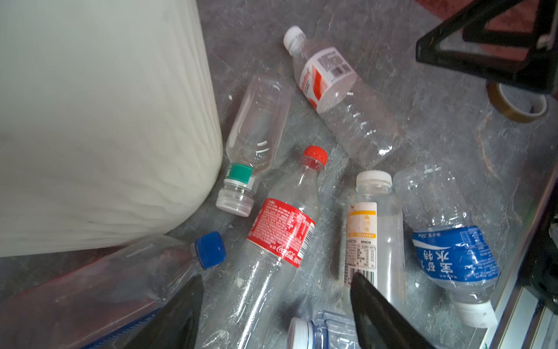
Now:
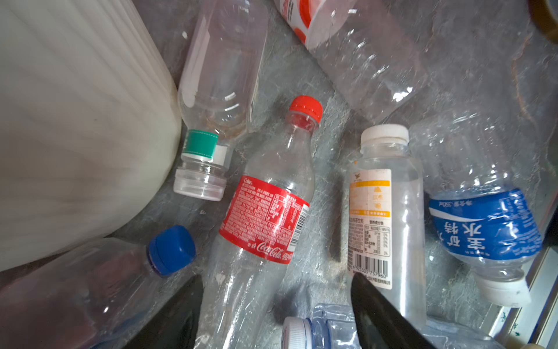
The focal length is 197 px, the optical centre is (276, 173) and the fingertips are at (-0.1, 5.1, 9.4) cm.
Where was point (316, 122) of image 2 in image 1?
[323, 164]
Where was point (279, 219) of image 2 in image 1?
[293, 230]
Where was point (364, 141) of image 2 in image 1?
[358, 181]
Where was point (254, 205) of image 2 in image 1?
[275, 218]
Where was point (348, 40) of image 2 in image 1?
[346, 111]
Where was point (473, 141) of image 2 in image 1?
[438, 187]
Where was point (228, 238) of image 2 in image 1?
[255, 241]
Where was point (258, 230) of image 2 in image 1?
[278, 237]
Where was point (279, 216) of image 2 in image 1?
[293, 228]
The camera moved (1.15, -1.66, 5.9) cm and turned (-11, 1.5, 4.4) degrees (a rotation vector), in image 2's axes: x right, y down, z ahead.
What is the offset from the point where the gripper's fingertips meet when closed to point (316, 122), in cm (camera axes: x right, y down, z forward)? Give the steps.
Match in image 1: (323, 164)
Lens distortion: small
Corrected for the turn = (323, 164) rotated by (11, -1.5, -4.4) degrees = (317, 122)
Parallax in x = 317 − 316 = 1 px, too small to triangulate
Estimated depth ≈ 17.4 cm
Right of the camera ≈ 3.6 cm
Down from the camera ≈ -4.2 cm
Offset = (right, down, depth) − fingertips = (3.6, -4.2, 17.4) − (-0.1, 5.1, 9.4) = (3.7, -9.3, 8.0) cm
Is that point where the fingertips would close? no
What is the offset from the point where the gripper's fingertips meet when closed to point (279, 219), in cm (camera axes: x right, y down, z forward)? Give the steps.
Match in image 1: (293, 230)
Lens distortion: small
Corrected for the turn = (293, 230) rotated by (11, -1.5, -4.4) degrees = (290, 189)
Parallax in y = 189 − 219 = -30 px
Pixels from centre = 189 − 173 = 16 px
Depth = (focal length × move down − pixels from centre × move ahead) / parallax = (197 × (-1.66) − 16 × 5.9) / (-30) = (-327.02 − 94.4) / (-30) = -421.42 / (-30) = 14.0 cm
Right of the camera ≈ 0.2 cm
Down from the camera ≈ 3.1 cm
Offset = (right, down, depth) − fingertips = (0.2, 3.1, 14.0) − (-0.1, 5.1, 9.4) = (0.3, -2.0, 4.6) cm
Is that point where the fingertips would close? no
